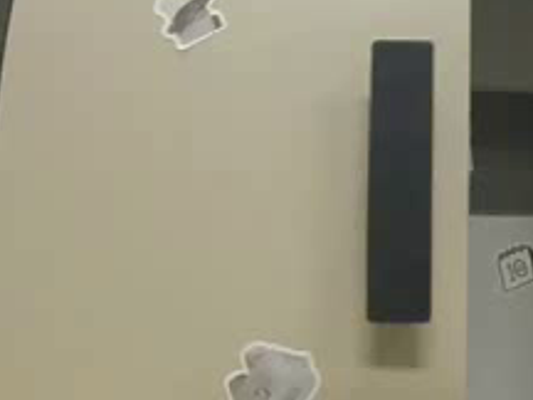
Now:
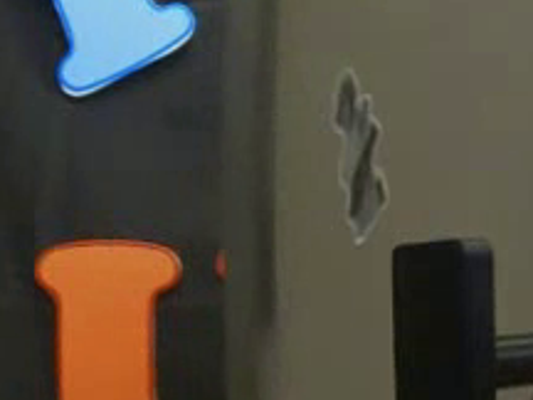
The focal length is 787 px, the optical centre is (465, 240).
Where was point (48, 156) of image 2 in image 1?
out of view
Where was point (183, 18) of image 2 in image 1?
out of view
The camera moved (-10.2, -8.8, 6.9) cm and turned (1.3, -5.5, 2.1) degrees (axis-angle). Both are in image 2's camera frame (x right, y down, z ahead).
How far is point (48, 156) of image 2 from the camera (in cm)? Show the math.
Match in image 1: out of view, so can't triangulate
Estimated depth ≈ 72.4 cm
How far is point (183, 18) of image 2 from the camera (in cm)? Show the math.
Match in image 1: out of view, so can't triangulate
Estimated depth ≈ 76.3 cm
